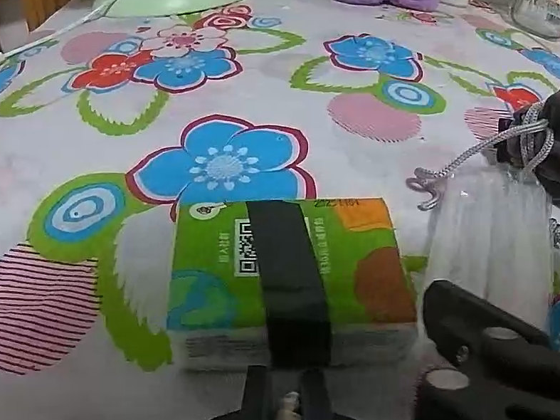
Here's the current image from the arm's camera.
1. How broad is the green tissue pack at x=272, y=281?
roughly 7.1 centimetres
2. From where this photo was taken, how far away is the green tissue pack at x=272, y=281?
Somewhere near 12.7 centimetres.
